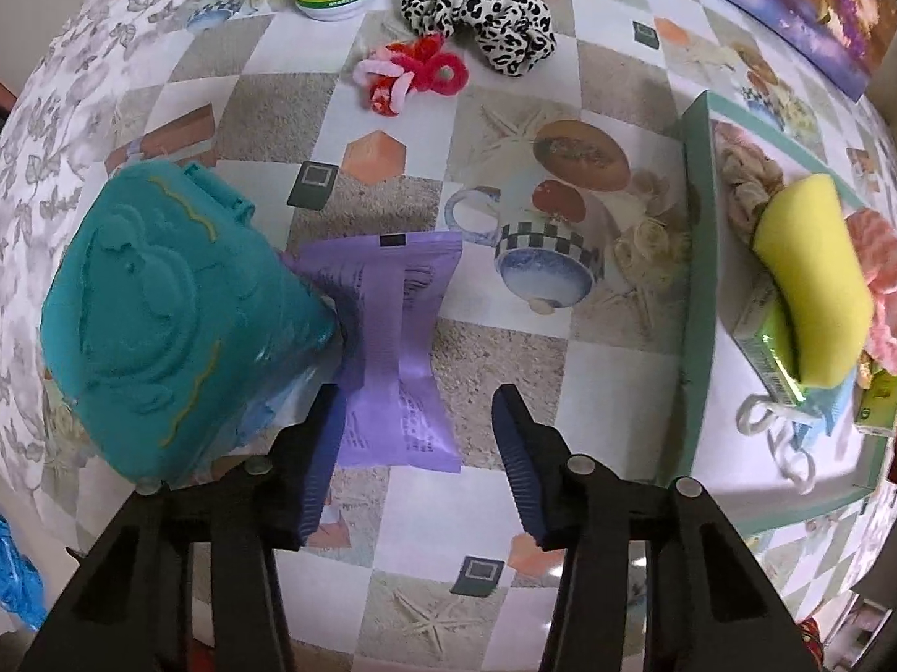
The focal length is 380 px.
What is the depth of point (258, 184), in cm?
17.5
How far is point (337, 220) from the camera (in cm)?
17.0
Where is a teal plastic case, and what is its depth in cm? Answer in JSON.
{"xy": [170, 317], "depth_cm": 7.5}
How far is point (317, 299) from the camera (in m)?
0.132
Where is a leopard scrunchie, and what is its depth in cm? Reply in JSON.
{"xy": [479, 12], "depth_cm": 15.3}
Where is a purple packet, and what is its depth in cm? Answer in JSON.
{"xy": [399, 317], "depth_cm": 12.3}
